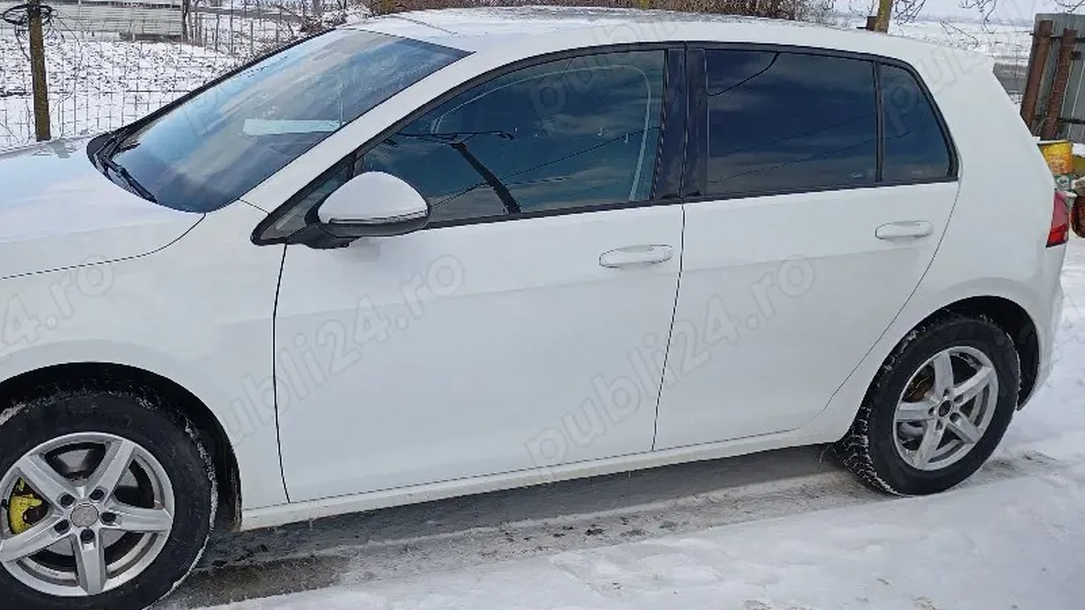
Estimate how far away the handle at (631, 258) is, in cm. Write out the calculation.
Opposite edges: (598, 260), (673, 252)
Actual size ≈ 19.6 cm
Apparent size = √((673 − 598)² + (260 − 252)²) = 75 px
Focal length ≈ 1100 px
Depth = focal length × actual size ÷ apparent size = 1100 × 19.6 ÷ 75 = 287.5 cm
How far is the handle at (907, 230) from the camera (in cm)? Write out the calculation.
Opposite edges: (874, 233), (932, 228)
Actual size ≈ 16.6 cm
Apparent size = √((932 − 874)² + (233 − 228)²) = 58 px
Depth = focal length × actual size ÷ apparent size = 1100 × 16.6 ÷ 58 = 314.8 cm
